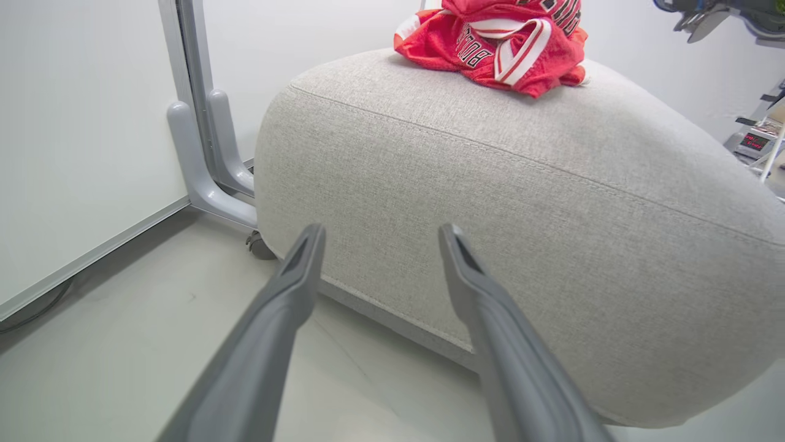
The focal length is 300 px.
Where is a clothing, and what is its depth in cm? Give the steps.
Pixel: (490, 42)
Edge pixels: (394, 49), (583, 49)
Apparent span = 583 - 394 = 189 px
Physical span ≈ 19.2 cm
Distance = focal length × physical span / apparent span = 300 × 19.2 / 189 = 30.5 cm
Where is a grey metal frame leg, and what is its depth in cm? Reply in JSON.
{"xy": [196, 153], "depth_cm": 51.4}
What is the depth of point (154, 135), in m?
0.441
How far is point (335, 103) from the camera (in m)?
0.297
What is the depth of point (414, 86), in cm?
30.0
